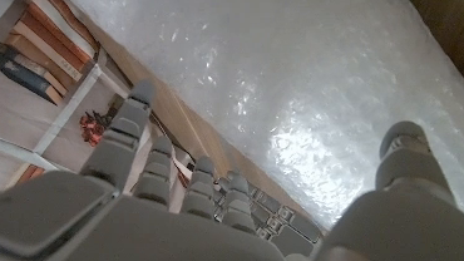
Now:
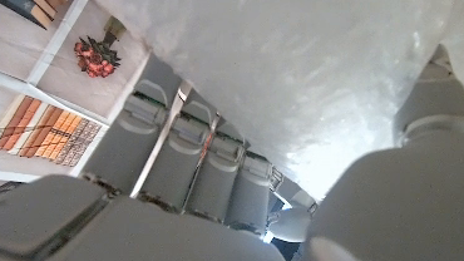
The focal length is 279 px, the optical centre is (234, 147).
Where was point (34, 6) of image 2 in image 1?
[49, 86]
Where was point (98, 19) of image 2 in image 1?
[103, 96]
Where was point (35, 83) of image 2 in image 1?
[41, 152]
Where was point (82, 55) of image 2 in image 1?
[86, 127]
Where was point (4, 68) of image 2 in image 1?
[14, 139]
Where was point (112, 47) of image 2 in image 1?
[113, 119]
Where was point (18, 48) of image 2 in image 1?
[29, 121]
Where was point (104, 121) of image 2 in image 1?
hidden
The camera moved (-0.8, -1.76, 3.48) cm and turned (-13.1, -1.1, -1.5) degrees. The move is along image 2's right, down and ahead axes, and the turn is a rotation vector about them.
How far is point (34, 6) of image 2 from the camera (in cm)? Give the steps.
In image 1: (49, 86)
Lens distortion: small, but non-square pixels can throw off triangulation
Depth by eye ~ 42.3 cm
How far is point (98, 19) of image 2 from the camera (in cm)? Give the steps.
In image 1: (103, 96)
Lens distortion: small, but non-square pixels can throw off triangulation
Depth by eye ~ 51.6 cm
